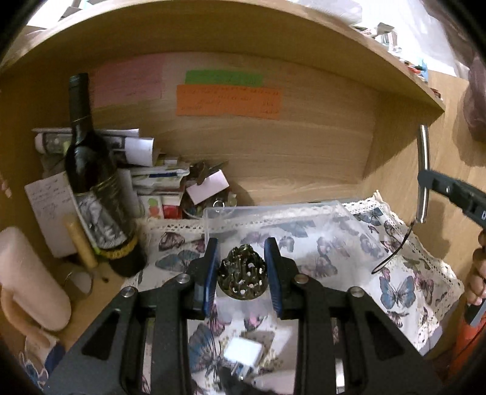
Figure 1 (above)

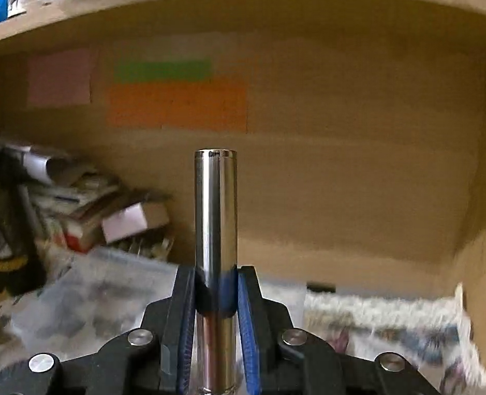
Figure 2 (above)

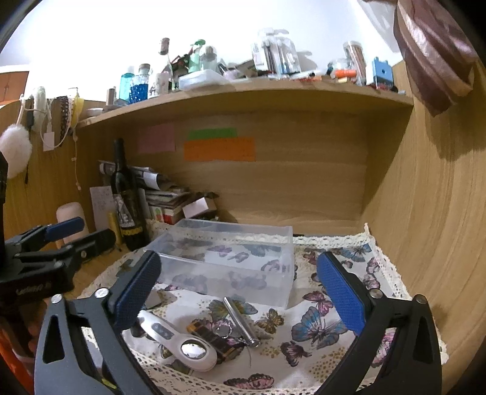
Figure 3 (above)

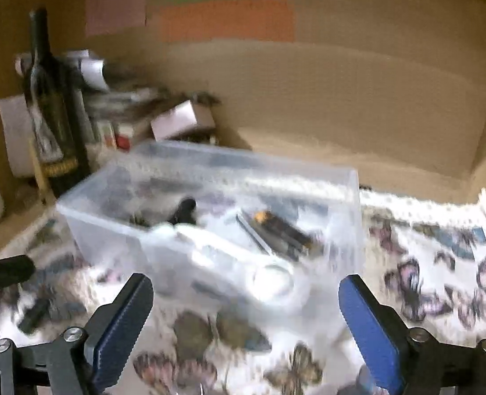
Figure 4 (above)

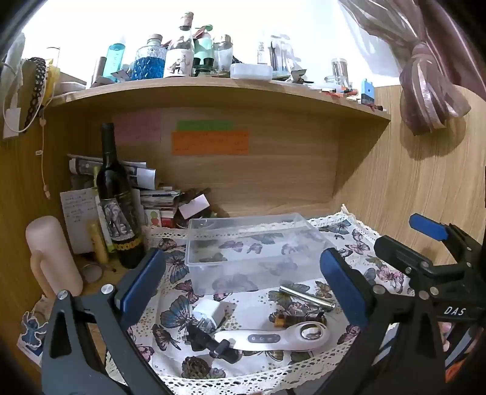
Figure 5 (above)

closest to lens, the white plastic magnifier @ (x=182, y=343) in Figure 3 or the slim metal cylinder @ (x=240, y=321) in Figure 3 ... the white plastic magnifier
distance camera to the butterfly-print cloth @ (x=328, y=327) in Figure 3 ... 204 millimeters
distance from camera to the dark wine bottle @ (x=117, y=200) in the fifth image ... 277 millimeters
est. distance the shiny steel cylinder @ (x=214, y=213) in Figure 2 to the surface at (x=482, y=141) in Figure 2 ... 388 millimeters
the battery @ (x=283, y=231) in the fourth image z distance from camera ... 280 millimeters
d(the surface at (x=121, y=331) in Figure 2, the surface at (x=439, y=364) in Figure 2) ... 375 millimeters
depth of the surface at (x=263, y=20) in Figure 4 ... 327 millimeters
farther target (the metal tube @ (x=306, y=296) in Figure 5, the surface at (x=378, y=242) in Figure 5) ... the metal tube @ (x=306, y=296) in Figure 5
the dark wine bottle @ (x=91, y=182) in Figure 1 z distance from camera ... 156 millimeters
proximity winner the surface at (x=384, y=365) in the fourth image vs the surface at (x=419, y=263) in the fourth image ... the surface at (x=384, y=365) in the fourth image
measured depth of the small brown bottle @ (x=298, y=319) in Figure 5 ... 220 millimeters
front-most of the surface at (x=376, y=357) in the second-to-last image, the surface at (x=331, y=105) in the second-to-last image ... the surface at (x=376, y=357) in the second-to-last image
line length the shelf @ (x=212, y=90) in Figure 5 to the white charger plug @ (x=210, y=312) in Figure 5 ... 336 millimeters
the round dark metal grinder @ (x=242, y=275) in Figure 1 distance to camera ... 102 millimeters
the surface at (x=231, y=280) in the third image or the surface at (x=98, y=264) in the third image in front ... the surface at (x=231, y=280) in the third image
